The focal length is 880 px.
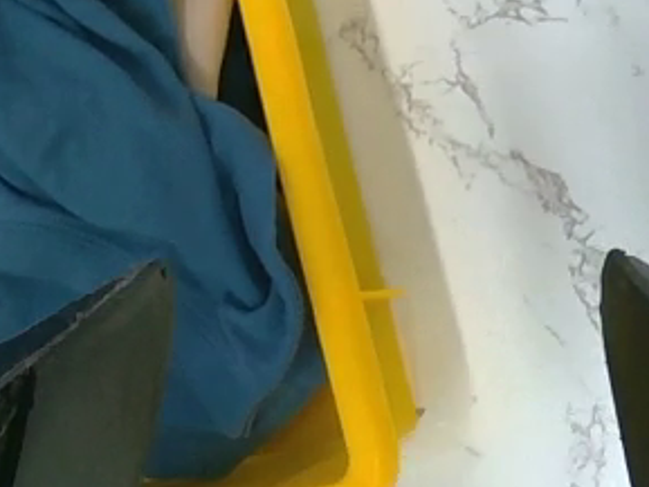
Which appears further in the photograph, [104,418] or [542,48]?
[542,48]

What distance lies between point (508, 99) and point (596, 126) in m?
0.03

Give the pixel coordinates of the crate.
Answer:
[335, 438]

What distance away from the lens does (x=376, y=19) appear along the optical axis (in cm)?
32.5

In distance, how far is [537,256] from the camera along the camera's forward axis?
29.4cm

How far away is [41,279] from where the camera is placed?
0.29m

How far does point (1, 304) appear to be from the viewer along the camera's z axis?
325mm

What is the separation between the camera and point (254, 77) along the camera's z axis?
0.30m

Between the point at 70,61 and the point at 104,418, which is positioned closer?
the point at 104,418

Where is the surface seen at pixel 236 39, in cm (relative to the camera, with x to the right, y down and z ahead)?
(-3.1, -7.2, 30.9)

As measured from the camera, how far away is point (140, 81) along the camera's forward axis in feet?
0.95

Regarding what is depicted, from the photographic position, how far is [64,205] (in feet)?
0.95

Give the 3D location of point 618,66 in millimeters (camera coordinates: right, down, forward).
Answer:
(98, -59, 282)

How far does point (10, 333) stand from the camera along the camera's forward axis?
0.33 meters

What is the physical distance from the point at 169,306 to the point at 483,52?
187mm

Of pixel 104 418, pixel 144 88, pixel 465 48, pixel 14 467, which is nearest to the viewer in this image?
pixel 14 467

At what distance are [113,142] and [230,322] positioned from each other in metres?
0.07
